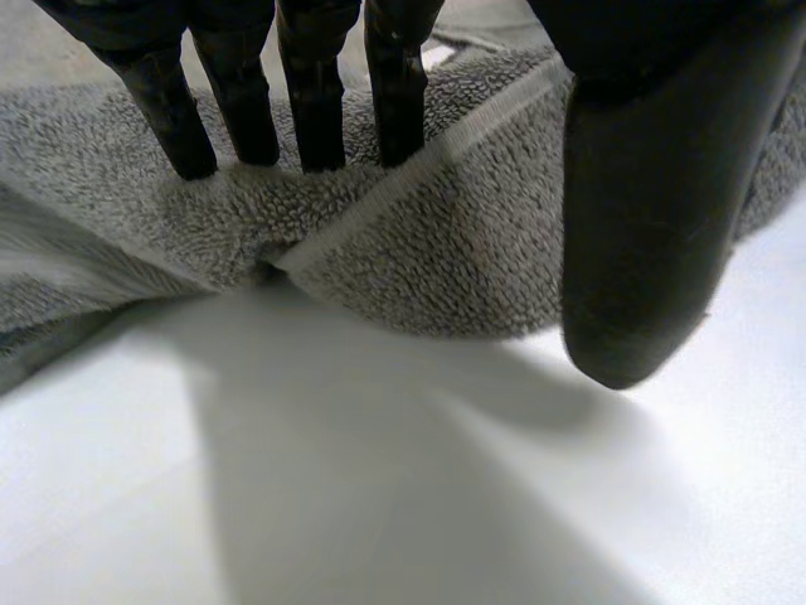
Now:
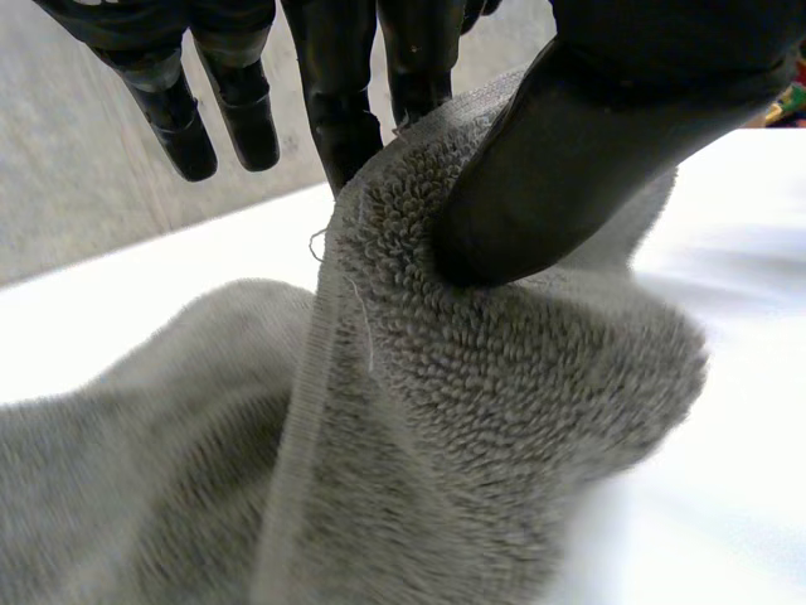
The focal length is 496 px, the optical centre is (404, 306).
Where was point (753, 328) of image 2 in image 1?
out of view
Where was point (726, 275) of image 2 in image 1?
out of view
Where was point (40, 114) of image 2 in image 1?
out of view
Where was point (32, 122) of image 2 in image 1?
out of view
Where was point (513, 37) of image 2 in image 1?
out of view
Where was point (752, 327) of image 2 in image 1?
out of view
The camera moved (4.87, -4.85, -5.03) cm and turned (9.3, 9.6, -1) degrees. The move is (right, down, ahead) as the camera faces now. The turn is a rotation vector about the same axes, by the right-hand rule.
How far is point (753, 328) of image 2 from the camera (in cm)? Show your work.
Same point in image 1: out of view, so can't triangulate
Estimated depth: about 27.9 cm
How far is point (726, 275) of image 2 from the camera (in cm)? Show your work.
Same point in image 1: out of view, so can't triangulate
Estimated depth: about 32.9 cm
